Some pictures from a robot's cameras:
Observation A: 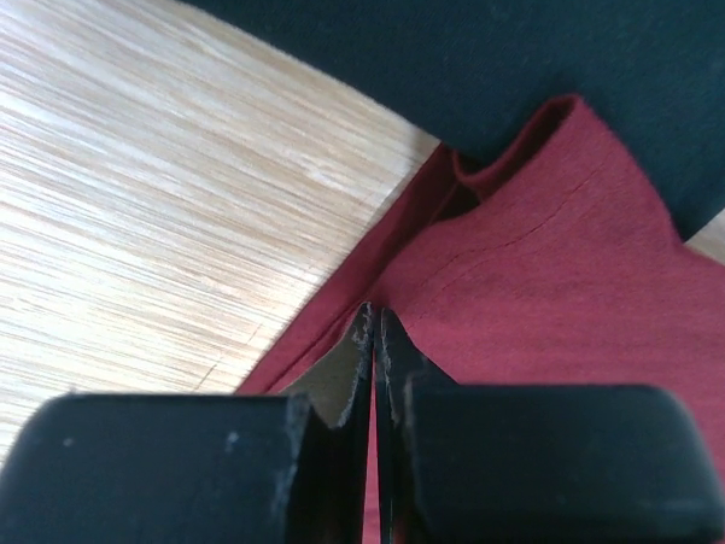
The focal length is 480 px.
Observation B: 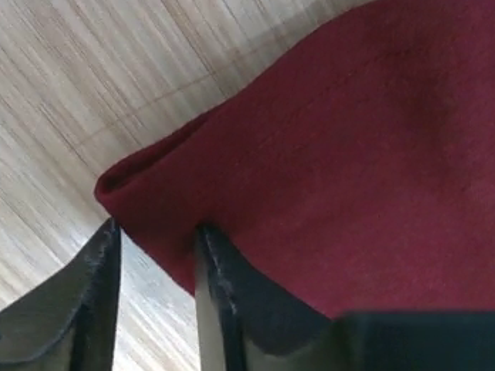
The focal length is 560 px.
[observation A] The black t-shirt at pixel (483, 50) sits 8.2 cm from the gripper's fingertips.
